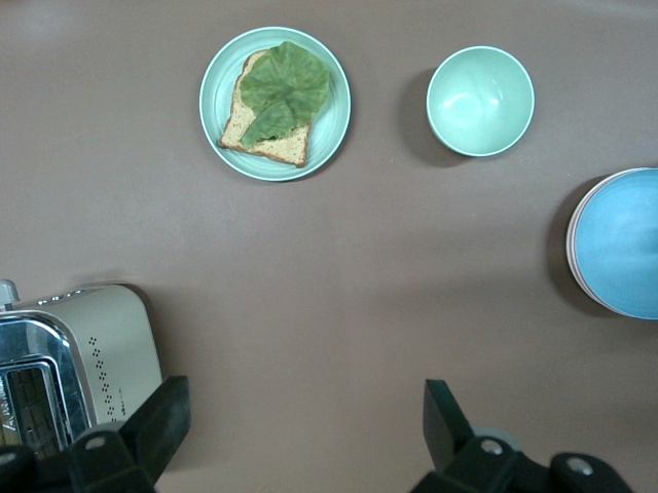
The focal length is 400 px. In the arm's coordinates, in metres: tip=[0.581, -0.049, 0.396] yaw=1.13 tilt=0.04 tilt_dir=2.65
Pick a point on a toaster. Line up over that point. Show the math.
Toaster: at (80, 367)
Where the gripper would land: (324, 282)
Gap right in the picture ≈ -0.243 m
Gap up in the picture ≈ -0.062 m
Picture right, in the arm's axes = (cos(yaw), sin(yaw)) = (cos(1.13), sin(1.13)) = (0.427, 0.904)
Picture up, in the arm's axes = (-sin(yaw), cos(yaw)) = (-0.904, 0.427)
Move = gap right × picture right + gap up × picture up = -0.243 × (0.427, 0.904) + (-0.062) × (-0.904, 0.427) = (-0.048, -0.246) m
Target = tip + move = (0.581, -0.049) + (-0.048, -0.246) = (0.533, -0.295) m
Length of the move = √((-0.048)² + (-0.246)²) = 0.251 m
Lined up before the move (within 0.02 m)? 0.251 ≥ 0.02, so no
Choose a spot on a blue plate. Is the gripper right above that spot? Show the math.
Blue plate: at (332, 120)
Where the gripper would land: (324, 282)
Gap right in the picture ≈ 0.014 m
Gap up in the picture ≈ 0.220 m
Picture right, in the arm's axes = (cos(yaw), sin(yaw)) = (cos(1.13), sin(1.13)) = (0.427, 0.904)
Picture up, in the arm's axes = (-sin(yaw), cos(yaw)) = (-0.904, 0.427)
Move = gap right × picture right + gap up × picture up = 0.014 × (0.427, 0.904) + 0.220 × (-0.904, 0.427) = (-0.193, 0.107) m
Target = tip + move = (0.581, -0.049) + (-0.193, 0.107) = (0.388, 0.058) m
Length of the move = √((-0.193)² + 0.107²) = 0.221 m
Lined up (within 0.02 m)? 0.221 ≥ 0.02, so no
